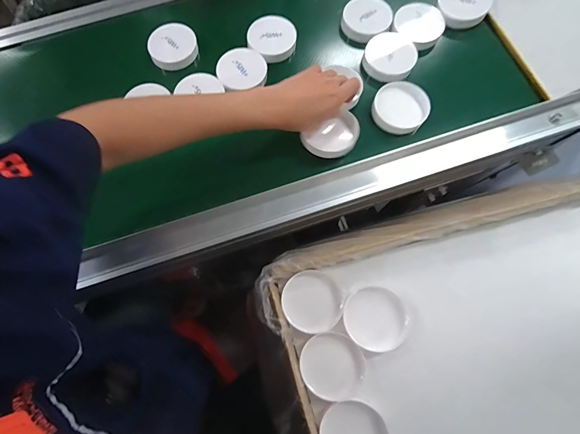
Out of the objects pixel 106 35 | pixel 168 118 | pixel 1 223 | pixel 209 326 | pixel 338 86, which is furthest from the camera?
pixel 209 326

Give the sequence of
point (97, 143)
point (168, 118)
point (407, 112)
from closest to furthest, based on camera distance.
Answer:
point (97, 143) < point (168, 118) < point (407, 112)

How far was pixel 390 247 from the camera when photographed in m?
0.462

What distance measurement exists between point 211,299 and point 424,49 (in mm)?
843

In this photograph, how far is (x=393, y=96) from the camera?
1.706 feet

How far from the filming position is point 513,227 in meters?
0.464

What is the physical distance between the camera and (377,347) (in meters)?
0.429

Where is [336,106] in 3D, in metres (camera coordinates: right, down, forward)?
(0.059, -0.149, 0.462)

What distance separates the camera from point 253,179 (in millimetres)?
496

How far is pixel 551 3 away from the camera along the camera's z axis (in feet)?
1.857

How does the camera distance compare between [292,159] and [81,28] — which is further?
[81,28]

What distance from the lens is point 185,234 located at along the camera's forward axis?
0.444 metres

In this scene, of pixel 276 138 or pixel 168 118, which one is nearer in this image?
pixel 168 118

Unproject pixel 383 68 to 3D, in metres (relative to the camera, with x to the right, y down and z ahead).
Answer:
(0.142, -0.232, 0.550)

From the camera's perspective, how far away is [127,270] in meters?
0.425

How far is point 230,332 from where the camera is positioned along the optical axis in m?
1.055

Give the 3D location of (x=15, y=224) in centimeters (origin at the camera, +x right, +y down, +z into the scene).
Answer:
(-19.4, 0.5, 21.5)

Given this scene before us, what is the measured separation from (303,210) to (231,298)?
668 millimetres

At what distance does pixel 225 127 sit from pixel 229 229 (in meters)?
0.138

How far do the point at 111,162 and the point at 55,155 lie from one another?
0.217 feet

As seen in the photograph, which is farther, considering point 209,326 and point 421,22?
point 209,326

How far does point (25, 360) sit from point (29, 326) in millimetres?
30

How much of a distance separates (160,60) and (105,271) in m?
0.345
